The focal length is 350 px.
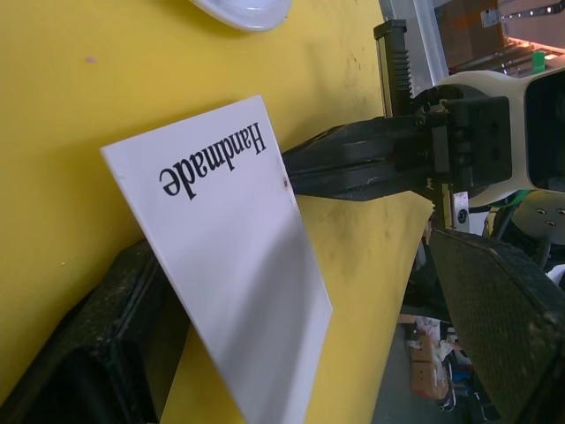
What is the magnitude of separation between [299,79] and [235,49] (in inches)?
2.01

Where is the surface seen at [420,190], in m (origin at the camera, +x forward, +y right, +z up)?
(0.156, 0.062, 0.010)

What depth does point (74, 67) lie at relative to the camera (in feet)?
0.250

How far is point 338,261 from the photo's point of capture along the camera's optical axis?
176 millimetres

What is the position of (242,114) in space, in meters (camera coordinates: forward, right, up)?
(0.100, -0.012, 0.028)

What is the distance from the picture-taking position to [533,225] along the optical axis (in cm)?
26.9

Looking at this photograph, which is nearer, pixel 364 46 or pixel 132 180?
pixel 132 180

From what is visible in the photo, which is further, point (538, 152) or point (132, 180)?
point (538, 152)

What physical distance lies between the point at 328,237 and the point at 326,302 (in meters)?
0.044

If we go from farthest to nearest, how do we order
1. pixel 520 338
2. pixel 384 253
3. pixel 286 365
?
pixel 384 253 → pixel 286 365 → pixel 520 338

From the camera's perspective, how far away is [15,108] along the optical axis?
66 millimetres

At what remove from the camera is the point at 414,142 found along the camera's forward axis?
0.484 ft

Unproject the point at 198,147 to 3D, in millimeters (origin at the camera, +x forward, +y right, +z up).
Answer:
(80, -20, 15)

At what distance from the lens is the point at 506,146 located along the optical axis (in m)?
0.140

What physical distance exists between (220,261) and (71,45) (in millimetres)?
58

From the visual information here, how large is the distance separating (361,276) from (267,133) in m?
0.119

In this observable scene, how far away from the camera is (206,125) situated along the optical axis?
0.084 m

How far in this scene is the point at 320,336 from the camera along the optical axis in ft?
0.408

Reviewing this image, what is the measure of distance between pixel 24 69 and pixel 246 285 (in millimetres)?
66

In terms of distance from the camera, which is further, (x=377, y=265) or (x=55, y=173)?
(x=377, y=265)

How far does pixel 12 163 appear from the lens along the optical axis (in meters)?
0.065

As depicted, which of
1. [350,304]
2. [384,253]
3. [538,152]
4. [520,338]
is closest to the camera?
[520,338]

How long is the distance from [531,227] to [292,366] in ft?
0.845
